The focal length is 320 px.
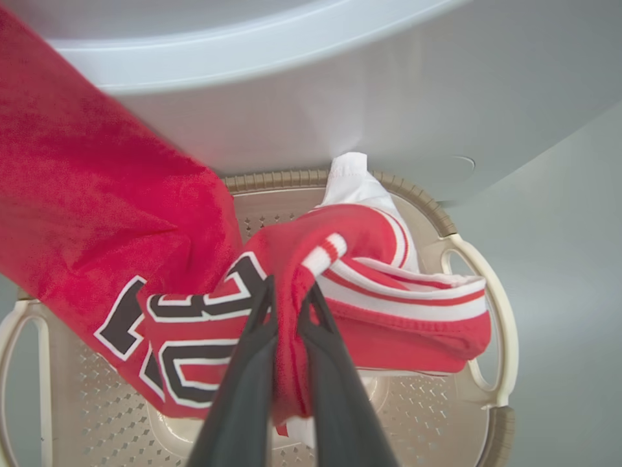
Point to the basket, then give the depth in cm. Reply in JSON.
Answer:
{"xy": [287, 178], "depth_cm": 21.9}

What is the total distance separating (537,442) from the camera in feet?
1.110

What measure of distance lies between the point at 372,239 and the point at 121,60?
0.124m

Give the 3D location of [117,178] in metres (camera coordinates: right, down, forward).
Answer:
(-0.109, -0.030, 0.169)

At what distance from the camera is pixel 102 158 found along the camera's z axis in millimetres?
154

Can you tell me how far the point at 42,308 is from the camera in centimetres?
18.3

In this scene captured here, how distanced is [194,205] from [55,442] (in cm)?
16.7

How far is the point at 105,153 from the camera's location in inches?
5.99

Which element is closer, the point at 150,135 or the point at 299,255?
the point at 299,255

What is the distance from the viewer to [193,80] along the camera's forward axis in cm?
12.8

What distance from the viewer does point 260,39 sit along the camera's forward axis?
126 millimetres

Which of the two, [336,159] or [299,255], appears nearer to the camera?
[299,255]

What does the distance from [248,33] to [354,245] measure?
0.095 m

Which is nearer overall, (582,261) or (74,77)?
(74,77)

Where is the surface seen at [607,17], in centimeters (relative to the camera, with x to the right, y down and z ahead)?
(13.2, -9.6, 13.9)

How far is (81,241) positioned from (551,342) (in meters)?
0.466

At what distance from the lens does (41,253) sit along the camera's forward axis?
0.167m

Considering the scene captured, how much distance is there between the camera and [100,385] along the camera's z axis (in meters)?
0.225
